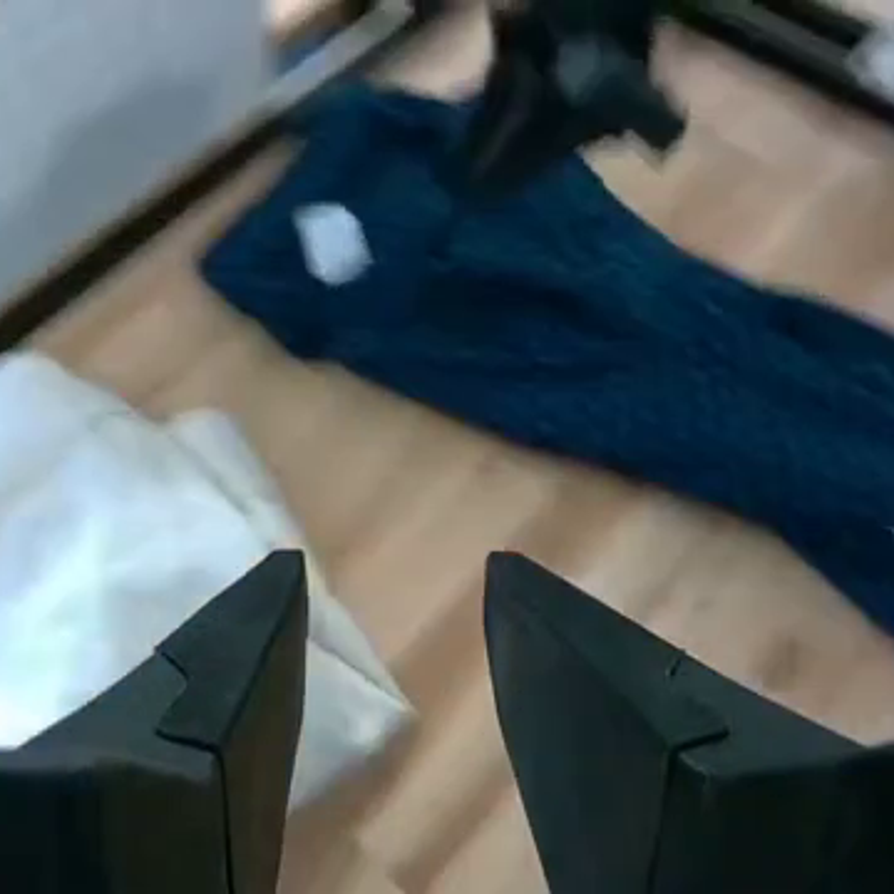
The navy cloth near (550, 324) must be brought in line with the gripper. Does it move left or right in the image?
left
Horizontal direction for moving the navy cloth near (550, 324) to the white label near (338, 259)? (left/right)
left
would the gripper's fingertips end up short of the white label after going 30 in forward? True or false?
false
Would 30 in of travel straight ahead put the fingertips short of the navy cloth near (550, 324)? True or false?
false
